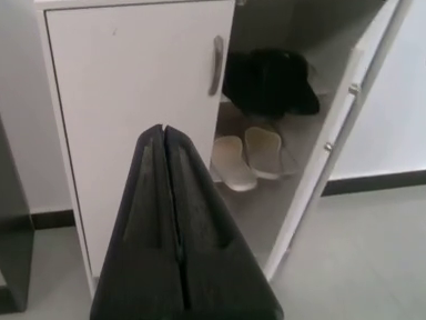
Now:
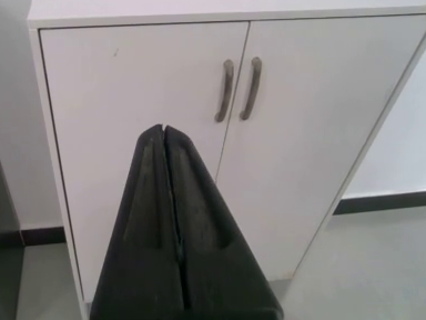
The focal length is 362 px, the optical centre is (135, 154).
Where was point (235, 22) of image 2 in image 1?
[222, 0]
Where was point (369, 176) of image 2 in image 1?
[362, 155]
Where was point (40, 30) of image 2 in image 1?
[46, 11]
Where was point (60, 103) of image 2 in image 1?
[65, 80]
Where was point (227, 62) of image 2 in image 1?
[217, 38]
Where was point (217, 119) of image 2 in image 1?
[210, 93]
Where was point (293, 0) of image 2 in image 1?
out of view
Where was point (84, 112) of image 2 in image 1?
[87, 88]
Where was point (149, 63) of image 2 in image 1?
[144, 41]
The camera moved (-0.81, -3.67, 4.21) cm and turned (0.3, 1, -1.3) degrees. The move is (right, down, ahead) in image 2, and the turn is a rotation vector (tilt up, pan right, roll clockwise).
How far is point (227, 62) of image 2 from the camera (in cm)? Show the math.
In image 1: (217, 38)
Lens distortion: small
With the camera's turn undone = (217, 38) rotated by (-0.3, -1, 1.3) degrees = (213, 42)
Parallax in y = 42 - 62 = -20 px
Pixels from centre = 42 - 154 = -112 px
Depth = (focal length * move down - pixels from centre * move ahead) / parallax = (362 * (-3.67) - (-112) * 4.21) / (-20) = (-1328.54 - (-471.52)) / (-20) = -857.02 / (-20) = 42.9 cm
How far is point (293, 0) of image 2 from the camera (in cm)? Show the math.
In image 1: out of view, so can't triangulate
Estimated depth ≈ 42.6 cm
